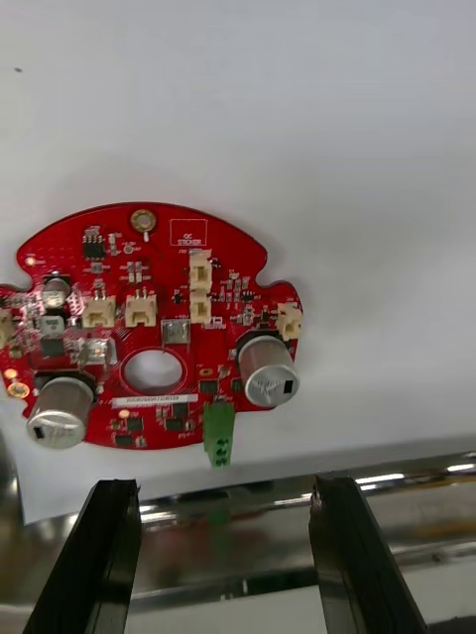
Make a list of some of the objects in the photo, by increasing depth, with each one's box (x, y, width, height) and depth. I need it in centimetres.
red circuit board: [0, 202, 301, 248]; 10.1 cm
shiny metal bar: [0, 446, 476, 174]; 14.1 cm

